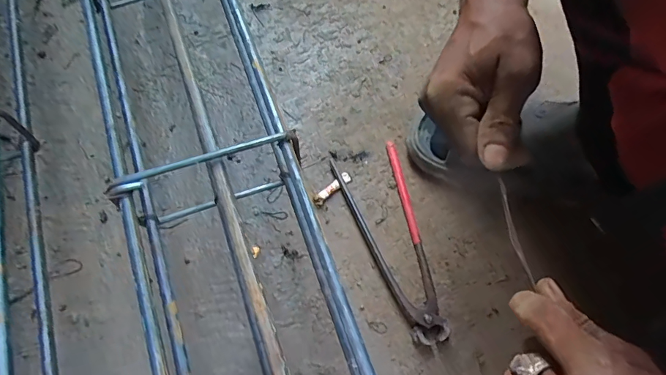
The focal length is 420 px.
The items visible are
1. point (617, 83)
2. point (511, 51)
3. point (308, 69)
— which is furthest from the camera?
point (308, 69)

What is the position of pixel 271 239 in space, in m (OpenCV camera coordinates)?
(-0.065, 0.054, 0.441)

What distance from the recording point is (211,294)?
421mm

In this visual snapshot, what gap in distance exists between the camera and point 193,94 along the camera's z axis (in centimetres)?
35.1

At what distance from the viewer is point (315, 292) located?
0.420 metres

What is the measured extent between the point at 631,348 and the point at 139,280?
0.288 metres

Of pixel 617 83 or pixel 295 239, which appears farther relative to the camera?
pixel 295 239

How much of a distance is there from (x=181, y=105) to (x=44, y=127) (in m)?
0.155

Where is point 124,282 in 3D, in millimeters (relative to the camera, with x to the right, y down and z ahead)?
(-210, 95, 424)

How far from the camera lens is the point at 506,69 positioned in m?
0.244

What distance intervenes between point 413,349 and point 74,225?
37.1cm

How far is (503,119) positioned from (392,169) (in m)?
0.222

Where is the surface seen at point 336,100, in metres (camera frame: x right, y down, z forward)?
(0.004, -0.103, 0.502)

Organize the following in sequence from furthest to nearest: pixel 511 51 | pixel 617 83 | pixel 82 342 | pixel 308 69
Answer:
1. pixel 308 69
2. pixel 82 342
3. pixel 617 83
4. pixel 511 51

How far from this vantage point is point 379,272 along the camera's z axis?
0.431 metres

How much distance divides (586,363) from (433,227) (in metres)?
0.263

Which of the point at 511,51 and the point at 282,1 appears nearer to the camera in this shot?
the point at 511,51

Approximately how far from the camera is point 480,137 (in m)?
0.255

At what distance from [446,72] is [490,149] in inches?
2.18

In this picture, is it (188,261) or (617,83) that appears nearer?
(617,83)

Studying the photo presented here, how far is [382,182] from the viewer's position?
0.466m

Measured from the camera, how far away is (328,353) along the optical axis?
1.321 feet

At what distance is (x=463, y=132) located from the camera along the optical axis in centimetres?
26.1
